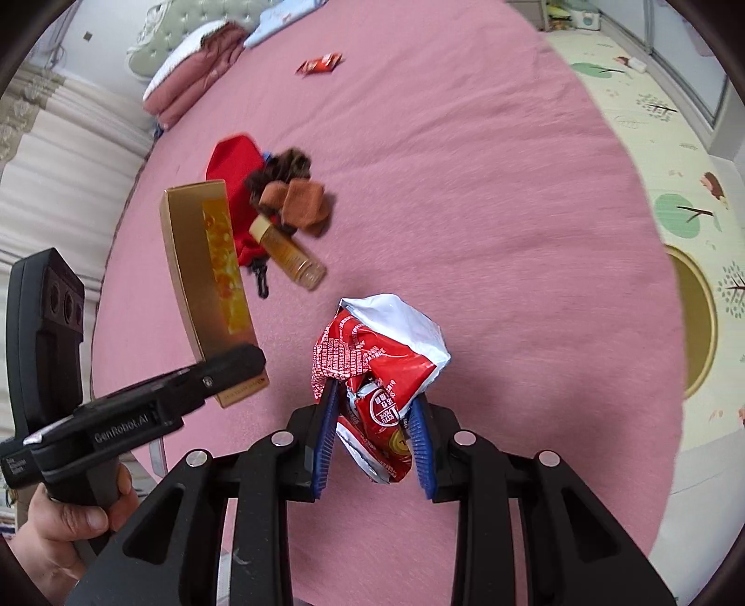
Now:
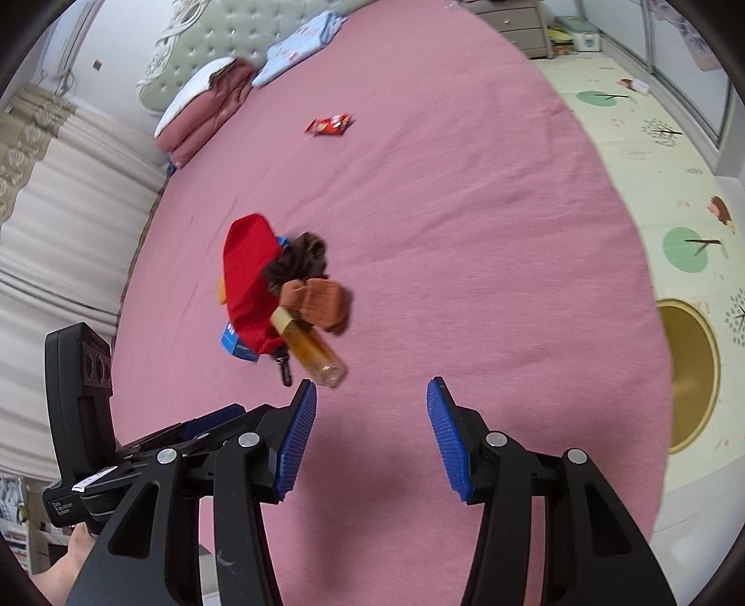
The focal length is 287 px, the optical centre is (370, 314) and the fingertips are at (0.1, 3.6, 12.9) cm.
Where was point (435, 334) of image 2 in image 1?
[422, 223]
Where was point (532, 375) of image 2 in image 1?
[531, 260]
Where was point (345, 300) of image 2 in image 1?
[328, 201]
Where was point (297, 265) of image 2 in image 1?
[280, 174]
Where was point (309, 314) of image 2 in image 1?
[290, 212]
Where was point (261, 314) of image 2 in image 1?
[240, 226]
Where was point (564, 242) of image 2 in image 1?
[553, 144]
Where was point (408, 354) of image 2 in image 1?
[394, 245]
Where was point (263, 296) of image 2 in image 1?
[243, 208]
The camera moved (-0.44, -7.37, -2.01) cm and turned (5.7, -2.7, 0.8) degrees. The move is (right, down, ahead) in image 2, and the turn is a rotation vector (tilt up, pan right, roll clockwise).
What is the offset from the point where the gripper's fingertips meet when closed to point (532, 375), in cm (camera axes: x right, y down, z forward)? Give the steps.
Same point in image 1: (531, 260)
Lens distortion: too large to triangulate
Depth ≈ 20.6 cm
Right of the camera ≈ 13.4 cm
Down from the camera ≈ 5.1 cm
Offset = (right, down, depth) - fingertips = (13.4, 5.1, 20.6) - (0.1, 3.6, 12.9) = (13.3, 1.5, 7.7) cm
Between the fingers? no
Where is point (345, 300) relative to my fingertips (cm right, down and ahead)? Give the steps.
Same point in image 1: (328, 201)
Lens distortion: too large to triangulate
Depth ≈ 31.5 cm
Right of the camera = (x - centre x) * depth / focal length = (345 - 370) * 31.5 / 287 = -2.7 cm
Down from the camera = (y - centre y) * depth / focal length = (300 - 314) * 31.5 / 287 = -1.5 cm
Offset = (right, down, depth) - fingertips = (-2.7, -1.5, 31.5) - (0.1, 3.6, 12.9) = (-2.8, -5.1, 18.6) cm
Between the fingers? no
